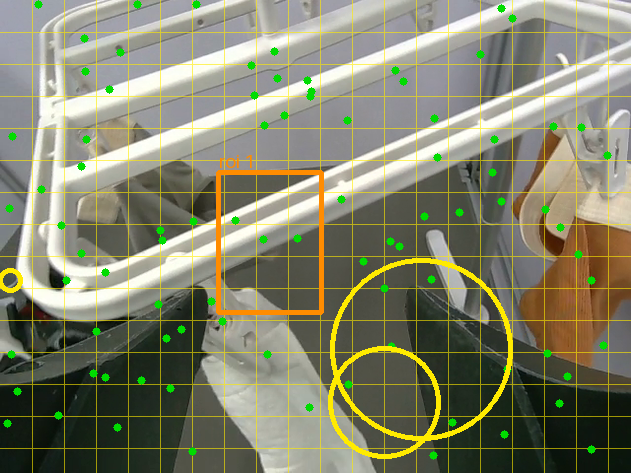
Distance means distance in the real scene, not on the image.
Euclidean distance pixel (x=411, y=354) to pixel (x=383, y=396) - 8 cm
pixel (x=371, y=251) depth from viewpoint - 76 cm
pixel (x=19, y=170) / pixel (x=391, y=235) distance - 100 cm
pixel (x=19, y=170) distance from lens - 103 cm
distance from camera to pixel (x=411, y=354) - 61 cm
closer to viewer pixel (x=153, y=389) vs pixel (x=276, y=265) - pixel (x=153, y=389)
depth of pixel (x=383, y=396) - 58 cm
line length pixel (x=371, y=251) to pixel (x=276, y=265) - 19 cm
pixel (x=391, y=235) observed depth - 78 cm
